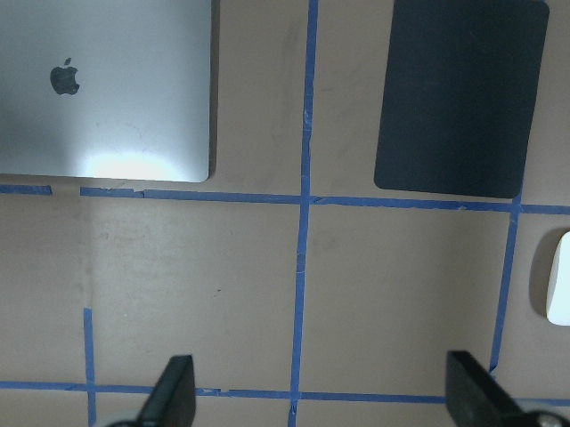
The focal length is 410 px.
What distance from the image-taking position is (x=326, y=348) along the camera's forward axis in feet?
1.616

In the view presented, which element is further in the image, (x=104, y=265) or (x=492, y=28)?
(x=104, y=265)

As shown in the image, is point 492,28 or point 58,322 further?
point 58,322

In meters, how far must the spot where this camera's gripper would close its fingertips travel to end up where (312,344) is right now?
0.346

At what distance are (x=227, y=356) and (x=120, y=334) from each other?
12.8cm

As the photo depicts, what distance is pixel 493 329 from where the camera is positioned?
1.608 ft

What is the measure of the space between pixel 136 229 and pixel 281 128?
0.199 m

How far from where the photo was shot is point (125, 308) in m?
0.483

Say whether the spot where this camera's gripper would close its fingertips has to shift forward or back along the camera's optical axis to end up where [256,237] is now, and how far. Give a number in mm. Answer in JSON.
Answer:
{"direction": "forward", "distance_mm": 309}

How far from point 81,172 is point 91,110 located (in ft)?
0.219

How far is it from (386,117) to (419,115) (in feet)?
0.116

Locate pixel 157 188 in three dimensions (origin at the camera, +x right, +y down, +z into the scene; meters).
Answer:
(-0.144, -0.028, 0.459)

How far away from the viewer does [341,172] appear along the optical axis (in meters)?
0.457

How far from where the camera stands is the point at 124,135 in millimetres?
443

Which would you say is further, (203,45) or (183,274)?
(183,274)

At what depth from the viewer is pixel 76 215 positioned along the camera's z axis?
1.524 ft

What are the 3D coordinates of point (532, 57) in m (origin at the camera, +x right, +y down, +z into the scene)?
(0.259, -0.165, 0.435)

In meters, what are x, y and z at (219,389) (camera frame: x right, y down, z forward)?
(-0.081, 0.213, 0.501)

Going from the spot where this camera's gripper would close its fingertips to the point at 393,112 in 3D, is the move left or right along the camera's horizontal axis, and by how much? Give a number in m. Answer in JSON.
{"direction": "right", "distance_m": 0.102}

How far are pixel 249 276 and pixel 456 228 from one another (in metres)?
0.241

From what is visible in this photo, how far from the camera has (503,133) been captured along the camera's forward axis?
1.475 feet

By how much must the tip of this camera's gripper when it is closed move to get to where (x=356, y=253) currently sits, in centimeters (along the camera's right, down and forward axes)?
(6.8, -1.2, 31.3)

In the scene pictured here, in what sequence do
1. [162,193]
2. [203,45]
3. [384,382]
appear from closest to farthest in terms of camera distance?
[203,45] < [162,193] < [384,382]

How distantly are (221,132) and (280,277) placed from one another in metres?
0.176

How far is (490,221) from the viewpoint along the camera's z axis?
18.41 inches

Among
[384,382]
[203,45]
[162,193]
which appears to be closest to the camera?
[203,45]

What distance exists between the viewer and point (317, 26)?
432 mm
